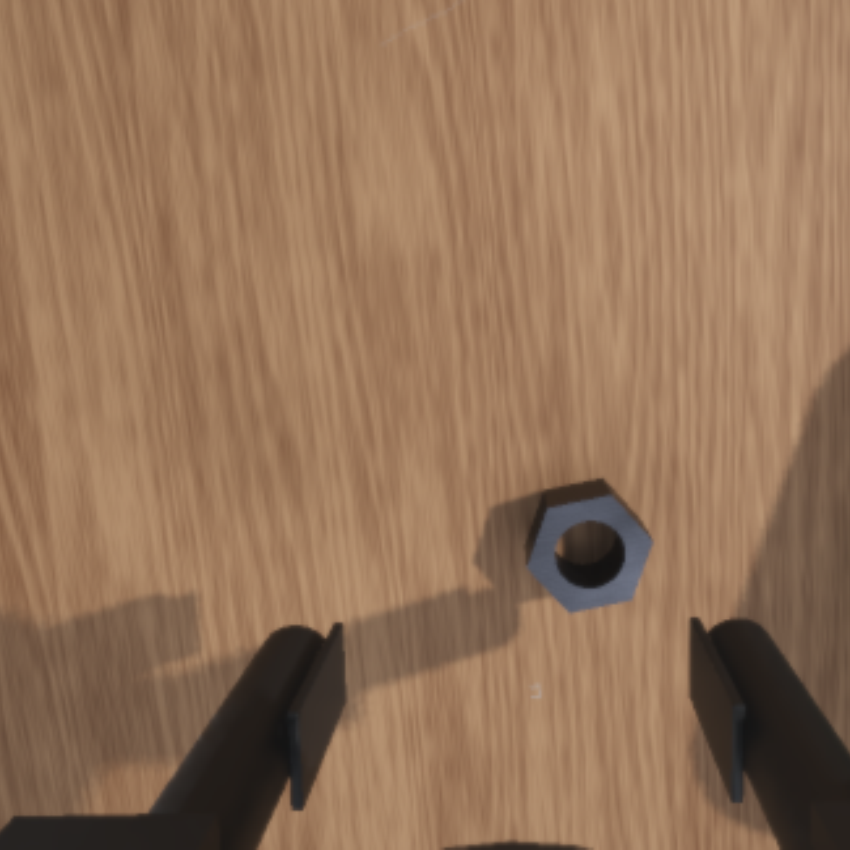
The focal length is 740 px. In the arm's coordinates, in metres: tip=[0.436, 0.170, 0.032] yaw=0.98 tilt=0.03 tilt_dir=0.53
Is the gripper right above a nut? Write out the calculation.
Nut: pixel (600, 574)
Going straight down, the gripper lands at: (512, 560)
Gap right in the picture ≈ 0.021 m
Gap up in the picture ≈ 0.000 m
Picture right, in the arm's axes = (cos(yaw), sin(yaw)) = (cos(0.98), sin(0.98)) = (0.557, 0.830)
Picture up, in the arm's axes = (-sin(yaw), cos(yaw)) = (-0.830, 0.557)
Move = gap right * picture right + gap up * picture up = 0.021 * (0.557, 0.830) + 0.000 * (-0.830, 0.557) = (0.012, 0.017) m
Target = tip + move = (0.436, 0.170) + (0.012, 0.017) = (0.448, 0.187) m
Distance to move = sqrt(0.012^2 + 0.017^2) = 0.021 m
Lined up (within 0.02 m)? 0.021 >= 0.02, so no
